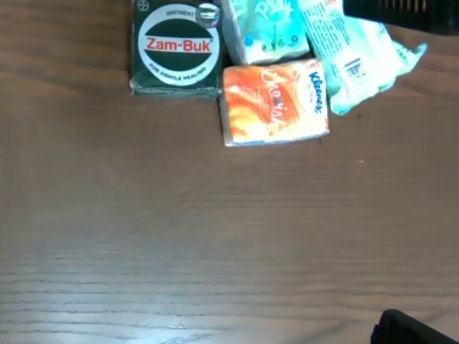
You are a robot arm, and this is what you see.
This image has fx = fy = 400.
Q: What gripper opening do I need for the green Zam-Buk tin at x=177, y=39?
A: 0.061 m
